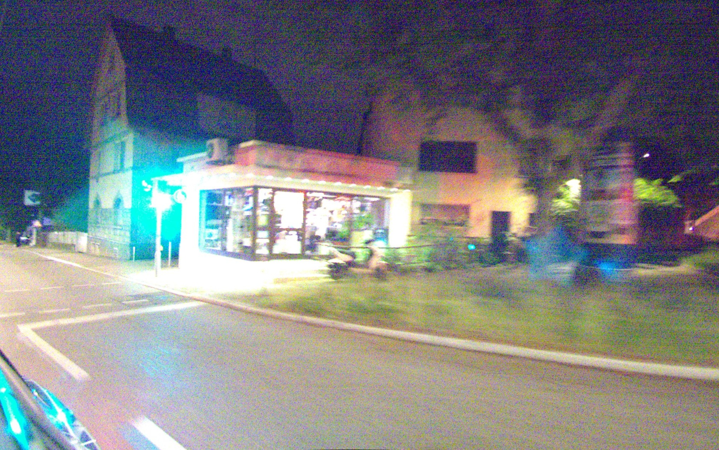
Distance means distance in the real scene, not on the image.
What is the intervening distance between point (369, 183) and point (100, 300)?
7.61 metres

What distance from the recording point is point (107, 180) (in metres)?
22.4

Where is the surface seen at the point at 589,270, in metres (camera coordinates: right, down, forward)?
(6.12, 1.17, 9.68)

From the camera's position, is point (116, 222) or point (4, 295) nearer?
point (4, 295)

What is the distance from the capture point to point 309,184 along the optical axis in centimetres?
1192

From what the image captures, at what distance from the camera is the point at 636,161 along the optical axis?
9358 mm

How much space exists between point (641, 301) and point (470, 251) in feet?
25.3

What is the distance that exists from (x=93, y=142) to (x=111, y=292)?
20623mm

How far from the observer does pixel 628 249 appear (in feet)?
30.6

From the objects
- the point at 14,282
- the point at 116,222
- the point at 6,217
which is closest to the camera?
the point at 14,282

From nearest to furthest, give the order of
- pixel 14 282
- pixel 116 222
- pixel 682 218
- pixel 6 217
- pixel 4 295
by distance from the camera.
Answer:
pixel 4 295
pixel 14 282
pixel 682 218
pixel 116 222
pixel 6 217

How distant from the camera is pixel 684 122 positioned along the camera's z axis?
12.0 meters

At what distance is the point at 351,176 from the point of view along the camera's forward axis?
12.7m

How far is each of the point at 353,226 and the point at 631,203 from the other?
7.88m

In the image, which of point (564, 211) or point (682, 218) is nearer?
point (564, 211)

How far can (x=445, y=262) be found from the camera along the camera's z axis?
12.1 m

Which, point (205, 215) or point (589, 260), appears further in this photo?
point (205, 215)

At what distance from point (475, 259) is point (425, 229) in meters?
2.02

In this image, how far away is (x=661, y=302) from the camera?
561cm

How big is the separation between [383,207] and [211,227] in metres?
6.76

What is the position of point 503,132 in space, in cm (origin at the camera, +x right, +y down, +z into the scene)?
(279, -165, 699)

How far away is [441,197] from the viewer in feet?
50.0

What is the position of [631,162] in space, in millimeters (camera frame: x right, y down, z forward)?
(6917, -1487, 9308)
